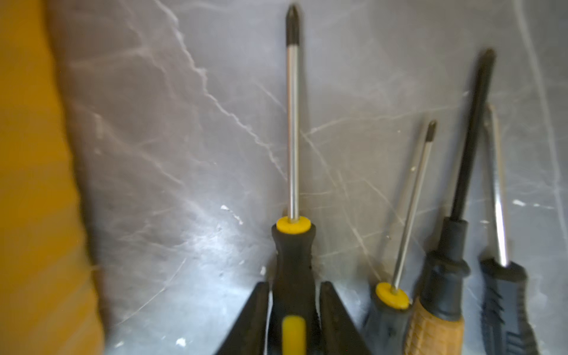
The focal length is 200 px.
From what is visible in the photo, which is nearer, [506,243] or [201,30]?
[201,30]

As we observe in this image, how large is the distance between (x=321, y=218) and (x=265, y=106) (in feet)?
0.170

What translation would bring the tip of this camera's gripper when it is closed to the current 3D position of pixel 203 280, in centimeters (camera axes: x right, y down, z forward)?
(-4.1, -0.4, 0.1)

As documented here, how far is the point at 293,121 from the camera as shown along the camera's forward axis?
3.08 inches

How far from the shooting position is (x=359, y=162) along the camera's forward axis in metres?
0.086

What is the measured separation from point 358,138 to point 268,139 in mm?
38

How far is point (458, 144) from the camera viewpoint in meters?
0.087

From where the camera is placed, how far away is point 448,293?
9.0 centimetres

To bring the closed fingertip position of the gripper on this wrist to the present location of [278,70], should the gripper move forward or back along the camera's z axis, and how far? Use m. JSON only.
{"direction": "back", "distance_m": 0.019}

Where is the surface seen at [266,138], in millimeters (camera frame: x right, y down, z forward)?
(-8, -15, 82)

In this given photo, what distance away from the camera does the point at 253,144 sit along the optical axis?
0.269 ft

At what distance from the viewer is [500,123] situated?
86 millimetres

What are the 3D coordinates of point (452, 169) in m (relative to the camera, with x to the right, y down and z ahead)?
(0.075, -0.004, 0.090)

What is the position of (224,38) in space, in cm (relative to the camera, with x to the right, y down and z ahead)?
(-2.2, -4.7, 7.2)

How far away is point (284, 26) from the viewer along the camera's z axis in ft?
0.237

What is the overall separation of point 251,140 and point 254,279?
2.47 inches

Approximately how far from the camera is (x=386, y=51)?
3.00 inches

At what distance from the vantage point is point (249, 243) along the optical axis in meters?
0.093

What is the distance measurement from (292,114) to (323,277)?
7.5 centimetres

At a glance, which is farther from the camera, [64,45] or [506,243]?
[506,243]

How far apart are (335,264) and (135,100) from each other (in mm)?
108

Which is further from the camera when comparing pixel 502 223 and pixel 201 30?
pixel 502 223

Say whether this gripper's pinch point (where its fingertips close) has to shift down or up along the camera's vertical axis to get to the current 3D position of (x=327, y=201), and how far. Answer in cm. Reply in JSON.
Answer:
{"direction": "up", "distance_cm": 4.1}

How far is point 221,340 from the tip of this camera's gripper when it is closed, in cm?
4.7

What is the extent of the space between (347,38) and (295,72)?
23 mm
